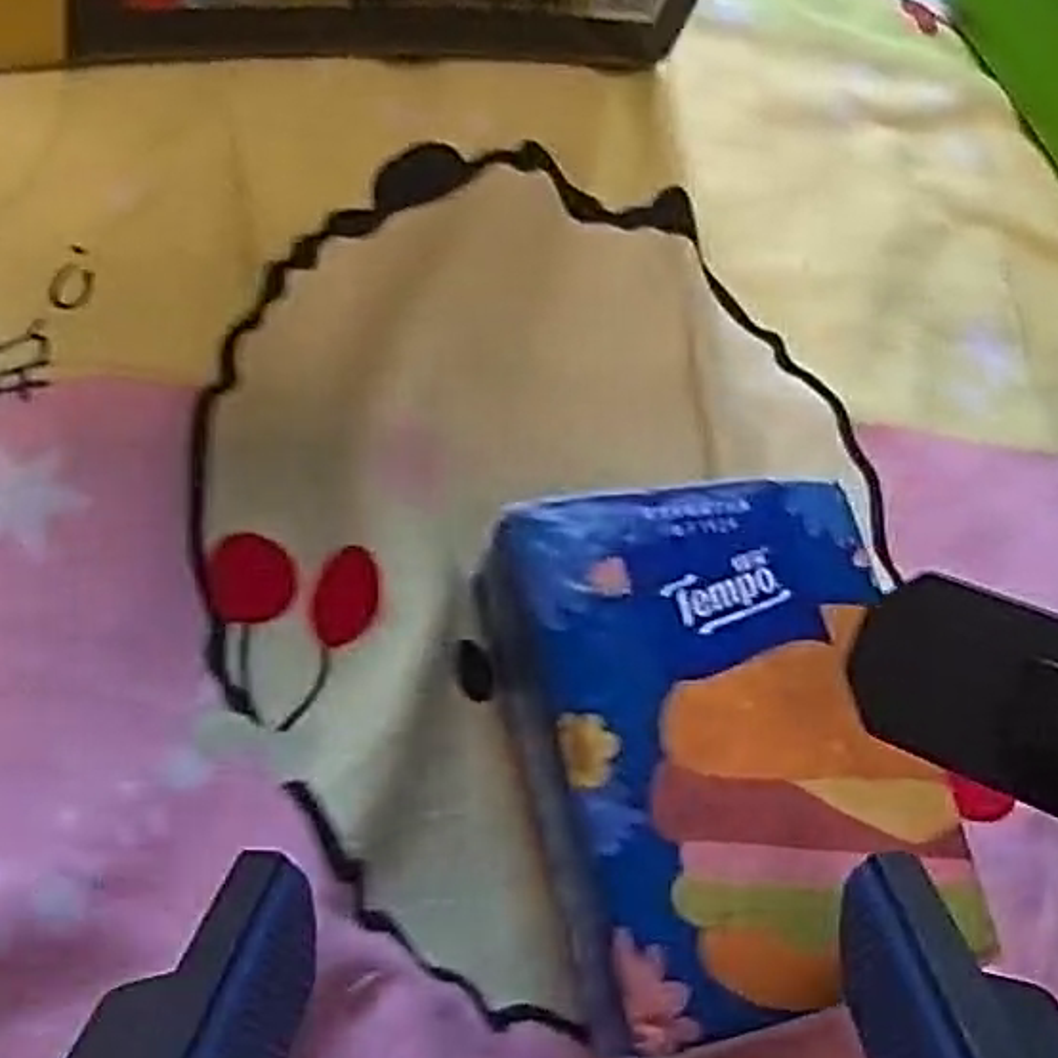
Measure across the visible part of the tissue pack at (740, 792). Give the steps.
Real span ≈ 6.9 cm
Endpoints: (655, 491), (802, 1012)
Span in pixels = √((802 − 655)² + (1012 − 491)²) = 541 px
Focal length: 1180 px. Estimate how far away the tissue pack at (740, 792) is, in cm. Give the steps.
Distance from the camera = focal length × real span / span in pixels = 1180 × 6.9 / 541 = 15.0 cm
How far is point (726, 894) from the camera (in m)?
0.134
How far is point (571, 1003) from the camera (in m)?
0.146
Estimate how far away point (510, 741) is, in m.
0.160
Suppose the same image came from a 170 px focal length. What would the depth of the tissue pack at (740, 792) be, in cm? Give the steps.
Distance from the camera = focal length × real span / span in pixels = 170 × 6.9 / 541 = 2.2 cm
